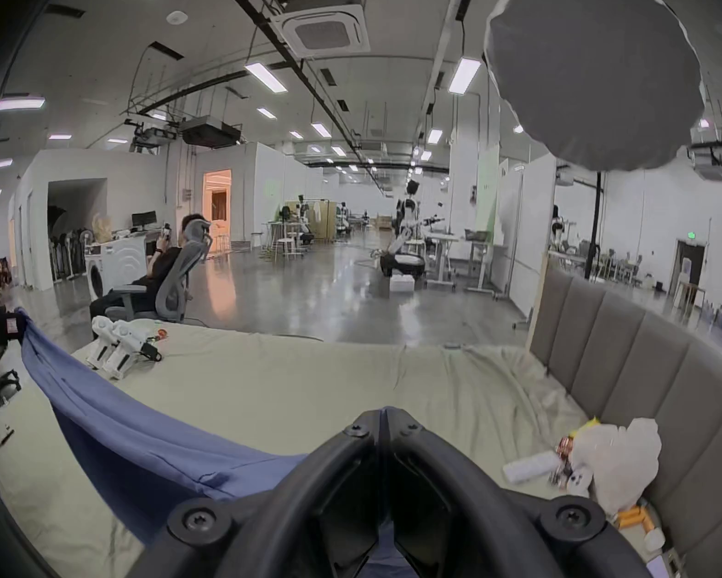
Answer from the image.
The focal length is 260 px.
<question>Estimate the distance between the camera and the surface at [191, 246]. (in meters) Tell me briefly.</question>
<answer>1.44m from the camera.</answer>
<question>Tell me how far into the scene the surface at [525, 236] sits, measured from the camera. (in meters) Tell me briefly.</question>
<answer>2.60m or so.</answer>
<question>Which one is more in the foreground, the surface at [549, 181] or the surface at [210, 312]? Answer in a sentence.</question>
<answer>The closer one is the surface at [549, 181].</answer>
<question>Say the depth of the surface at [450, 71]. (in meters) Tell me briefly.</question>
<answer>About 4.44m.</answer>
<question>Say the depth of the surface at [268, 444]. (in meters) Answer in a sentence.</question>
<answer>The surface at [268, 444] sits about 0.51m away.</answer>
